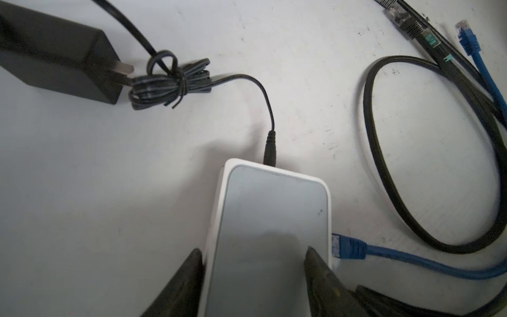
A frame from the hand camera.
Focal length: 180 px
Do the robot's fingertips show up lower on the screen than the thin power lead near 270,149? yes
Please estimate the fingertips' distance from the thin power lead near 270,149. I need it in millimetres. 59mm
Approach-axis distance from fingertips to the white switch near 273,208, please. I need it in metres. 0.014m
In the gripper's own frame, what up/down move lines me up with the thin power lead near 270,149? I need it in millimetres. up: 38mm
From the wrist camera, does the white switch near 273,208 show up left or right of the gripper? right
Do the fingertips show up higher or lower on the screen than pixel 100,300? higher
